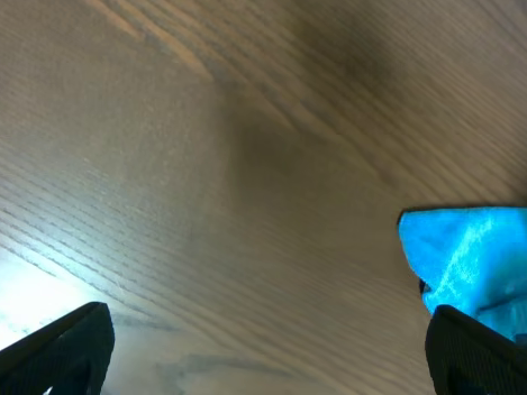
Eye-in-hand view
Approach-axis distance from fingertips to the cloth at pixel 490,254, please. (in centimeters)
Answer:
21.3 cm
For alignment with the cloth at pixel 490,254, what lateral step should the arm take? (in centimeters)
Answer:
Right: 21.2 cm
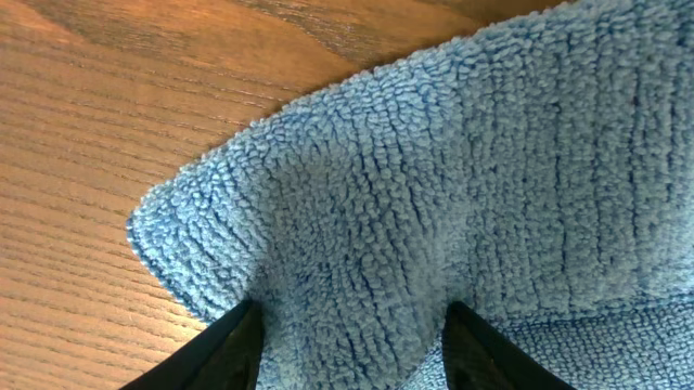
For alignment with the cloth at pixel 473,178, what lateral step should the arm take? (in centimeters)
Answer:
Right: 3.0 cm
